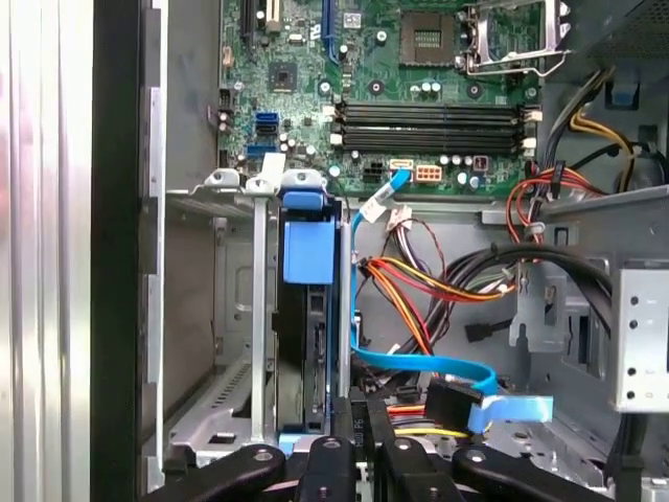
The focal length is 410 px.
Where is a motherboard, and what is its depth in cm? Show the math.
Position in the image: (356, 88)
Endpoints: (220, 98), (538, 98)
Size in the image = 538 - 220 = 318 px
Real size ≈ 24.2 cm
Depth = focal length · real size / size in the image = 410 · 24.2 / 318 = 31.2 cm
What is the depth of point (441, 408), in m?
0.128
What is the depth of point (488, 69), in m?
0.311
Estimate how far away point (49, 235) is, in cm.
33.6
